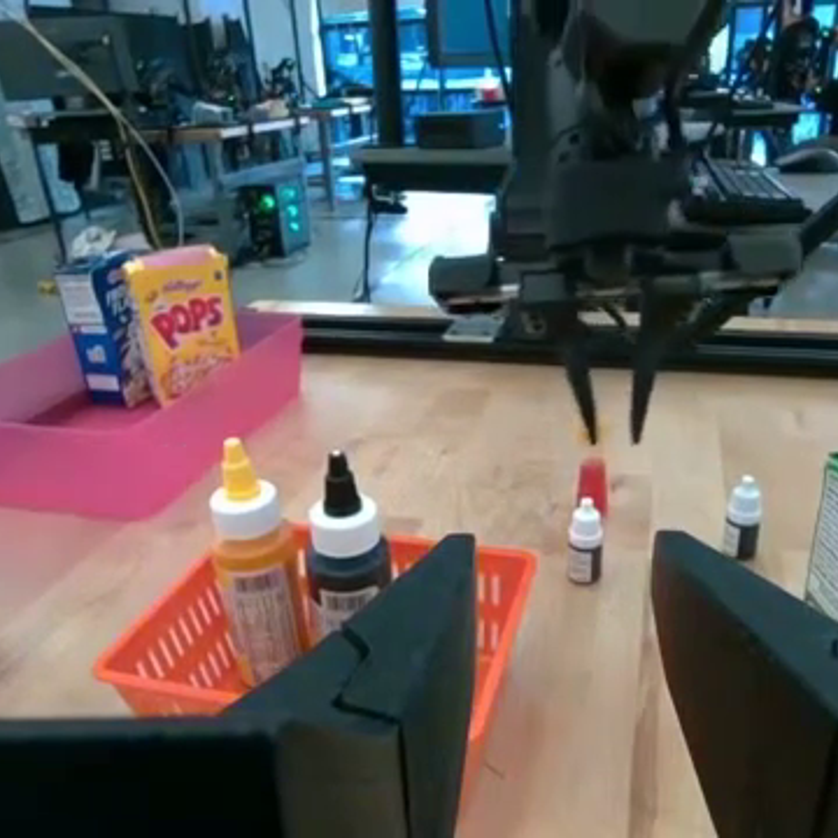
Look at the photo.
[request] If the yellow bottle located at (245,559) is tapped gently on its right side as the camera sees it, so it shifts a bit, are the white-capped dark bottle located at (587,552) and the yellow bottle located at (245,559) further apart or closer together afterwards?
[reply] further apart
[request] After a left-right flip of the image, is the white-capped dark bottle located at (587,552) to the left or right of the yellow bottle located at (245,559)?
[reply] left
